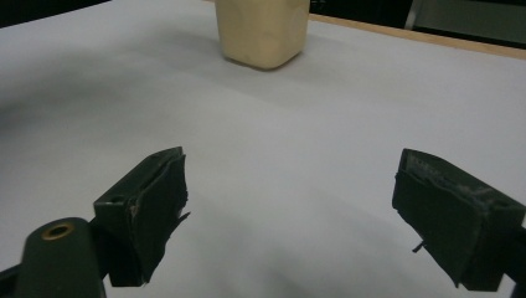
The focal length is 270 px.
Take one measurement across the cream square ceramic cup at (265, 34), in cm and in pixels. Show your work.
Physical size ≈ 9.6 cm
Edge pixels: (220, 34), (305, 34)
Apparent size = 305 - 220 = 85 px
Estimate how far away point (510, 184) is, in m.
0.17
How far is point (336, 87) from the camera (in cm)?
27.0
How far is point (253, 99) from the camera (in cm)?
25.7
